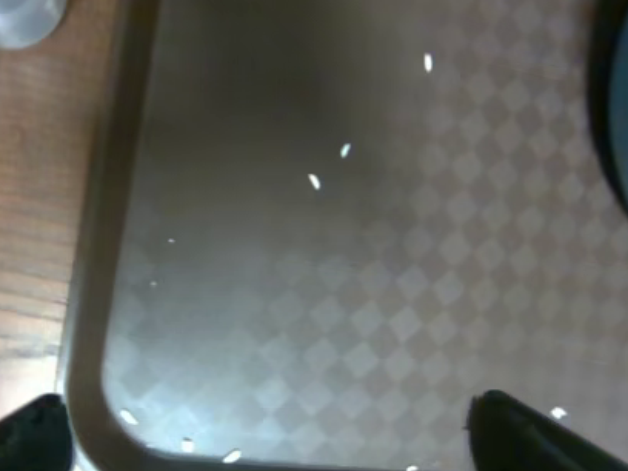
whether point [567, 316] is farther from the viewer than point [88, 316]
Yes
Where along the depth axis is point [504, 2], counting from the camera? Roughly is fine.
22 cm
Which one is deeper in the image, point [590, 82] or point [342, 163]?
Point [590, 82]
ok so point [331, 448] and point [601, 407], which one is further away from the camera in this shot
Point [601, 407]
